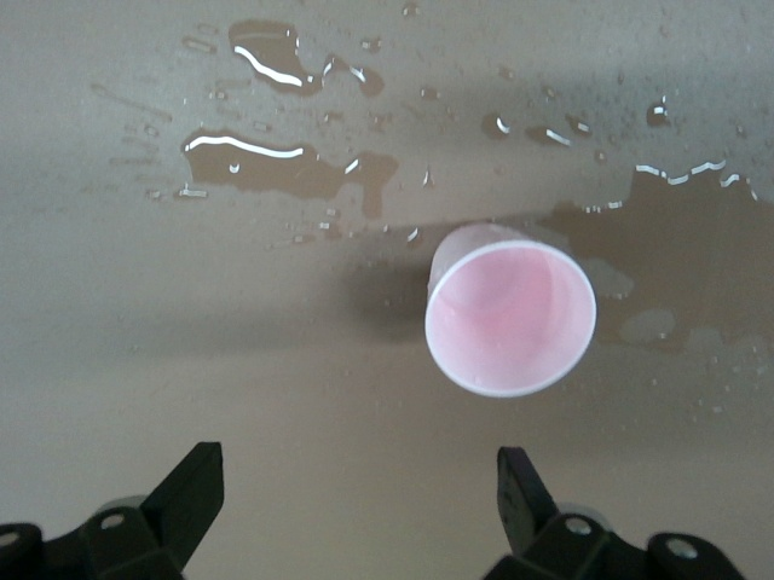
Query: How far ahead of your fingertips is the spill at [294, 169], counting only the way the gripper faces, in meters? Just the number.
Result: 0.115
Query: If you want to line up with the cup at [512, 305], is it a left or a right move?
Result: right
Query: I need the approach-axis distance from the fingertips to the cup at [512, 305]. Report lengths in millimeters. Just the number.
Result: 124
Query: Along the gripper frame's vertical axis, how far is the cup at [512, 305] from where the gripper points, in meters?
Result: 0.046 up
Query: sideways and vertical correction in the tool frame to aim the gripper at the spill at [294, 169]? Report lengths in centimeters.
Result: 4.5 left, 12.5 up
